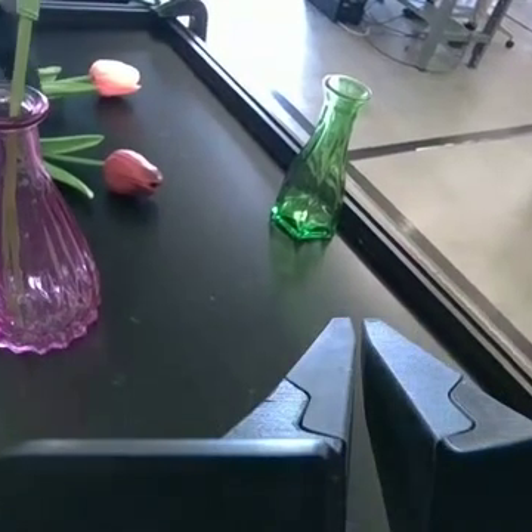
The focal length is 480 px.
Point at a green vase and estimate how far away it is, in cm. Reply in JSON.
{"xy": [309, 201], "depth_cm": 39.3}
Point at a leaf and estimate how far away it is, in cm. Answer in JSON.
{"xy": [59, 145], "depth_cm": 39.3}
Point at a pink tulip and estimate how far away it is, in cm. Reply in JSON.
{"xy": [114, 76], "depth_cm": 46.3}
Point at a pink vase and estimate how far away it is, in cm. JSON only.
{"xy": [33, 282], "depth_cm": 24.8}
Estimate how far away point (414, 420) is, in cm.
6.7
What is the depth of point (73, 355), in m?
0.278
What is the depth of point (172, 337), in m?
0.305
